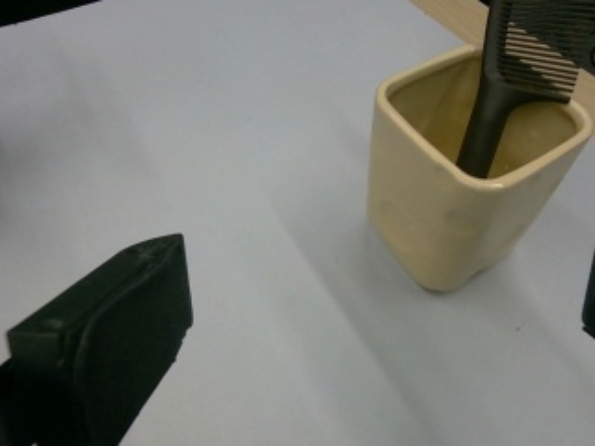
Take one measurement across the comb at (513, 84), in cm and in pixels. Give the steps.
Physical span: about 4.2 cm
Endpoints: (480, 77), (569, 96)
Span in pixels = sqrt((569 - 480)^2 + (96 - 77)^2) = 91 px
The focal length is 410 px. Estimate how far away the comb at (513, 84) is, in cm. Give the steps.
Depth = focal length * physical span / span in pixels = 410 * 4.2 / 91 = 18.9 cm
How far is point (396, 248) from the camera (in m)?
0.25
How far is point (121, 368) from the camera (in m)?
0.06
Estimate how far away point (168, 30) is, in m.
0.40
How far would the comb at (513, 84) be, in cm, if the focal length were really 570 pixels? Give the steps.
Depth = focal length * physical span / span in pixels = 570 * 4.2 / 91 = 26.3 cm
